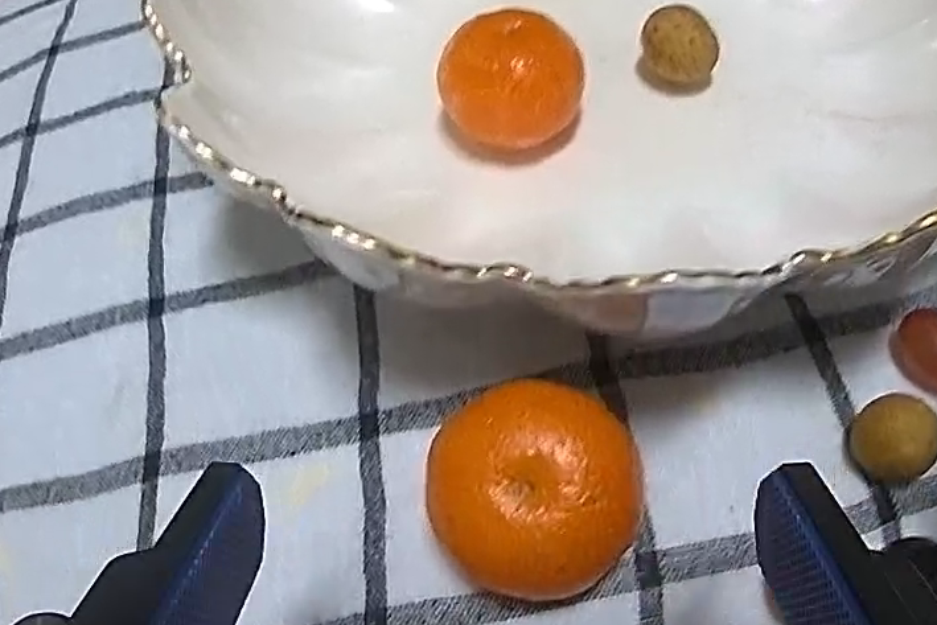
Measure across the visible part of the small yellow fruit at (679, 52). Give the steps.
Physical size: about 2.8 cm
Edges: (679, 4), (679, 89)
Size in pixels = 89 - 4 = 85 px
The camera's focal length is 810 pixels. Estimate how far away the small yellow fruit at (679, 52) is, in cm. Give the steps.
Depth = focal length * physical size / size in pixels = 810 * 2.8 / 85 = 26.7 cm
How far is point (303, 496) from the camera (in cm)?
19.2
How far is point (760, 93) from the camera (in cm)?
26.4
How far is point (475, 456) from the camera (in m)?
0.16
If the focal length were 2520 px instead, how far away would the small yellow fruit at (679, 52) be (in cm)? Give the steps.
Depth = focal length * physical size / size in pixels = 2520 * 2.8 / 85 = 83.0 cm
